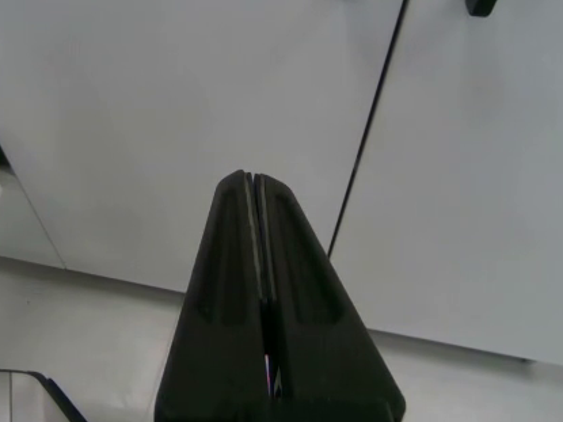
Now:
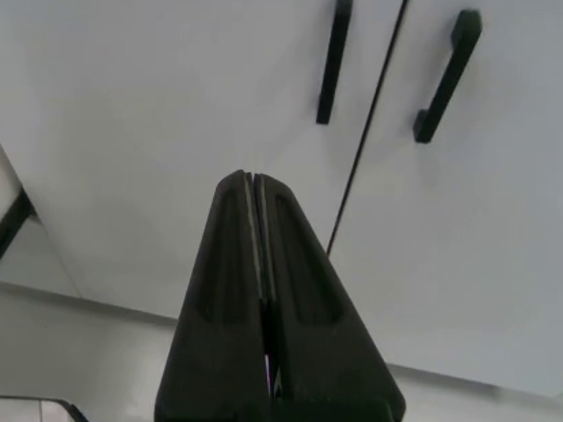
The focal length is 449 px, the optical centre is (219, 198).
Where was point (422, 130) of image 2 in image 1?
[479, 0]
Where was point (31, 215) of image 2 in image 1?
[5, 165]
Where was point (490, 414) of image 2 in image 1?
[524, 396]
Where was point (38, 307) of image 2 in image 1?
[21, 281]
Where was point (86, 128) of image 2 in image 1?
[55, 37]
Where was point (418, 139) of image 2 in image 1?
[473, 12]
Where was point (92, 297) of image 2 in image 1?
[79, 267]
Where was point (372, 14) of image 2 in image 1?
out of view
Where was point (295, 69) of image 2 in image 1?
out of view
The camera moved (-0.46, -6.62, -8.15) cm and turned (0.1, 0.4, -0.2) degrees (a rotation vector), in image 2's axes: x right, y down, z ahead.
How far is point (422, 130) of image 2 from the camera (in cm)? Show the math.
In image 1: (479, 0)
Lens distortion: small
With the camera's turn undone = (479, 0) rotated by (-0.1, -0.4, 0.2) degrees = (475, 3)
Parallax in y = 3 - 130 = -127 px
Pixels from centre = 3 - 198 = -195 px
Depth = (focal length × move down - pixels from centre × move ahead) / parallax = (449 × (-6.62) - (-195) × (-8.15)) / (-127) = (-2972.38 - 1589.25) / (-127) = -4561.63 / (-127) = 35.9 cm
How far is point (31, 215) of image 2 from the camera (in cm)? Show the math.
In image 1: (5, 165)
Lens distortion: small
With the camera's turn undone = (5, 165) rotated by (-0.1, -0.4, 0.2) degrees = (1, 165)
Parallax in y = 165 - 215 = -50 px
Pixels from centre = 165 - 198 = -33 px
Depth = (focal length × move down - pixels from centre × move ahead) / parallax = (449 × (-6.62) - (-33) × (-8.15)) / (-50) = (-2972.38 - 268.95) / (-50) = -3241.33 / (-50) = 64.8 cm
